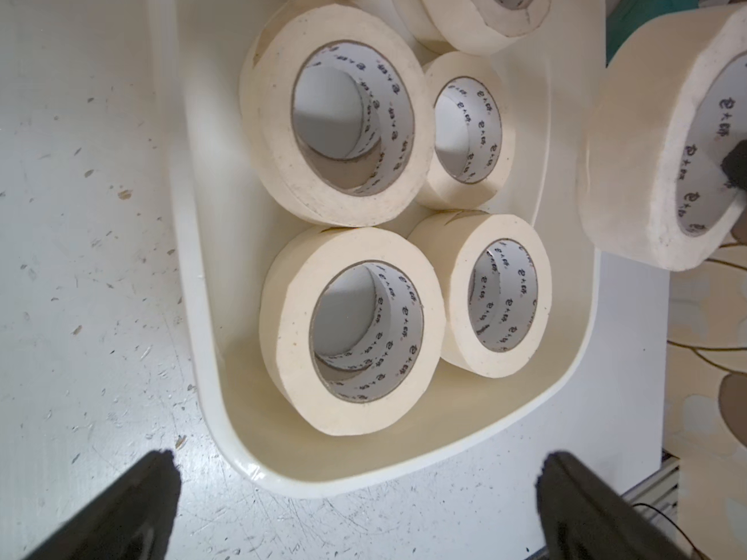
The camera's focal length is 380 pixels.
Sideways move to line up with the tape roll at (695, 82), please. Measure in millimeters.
Right 139 mm.

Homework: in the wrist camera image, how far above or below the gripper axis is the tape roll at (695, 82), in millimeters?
Up 76 mm.

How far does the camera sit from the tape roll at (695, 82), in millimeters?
159 mm.

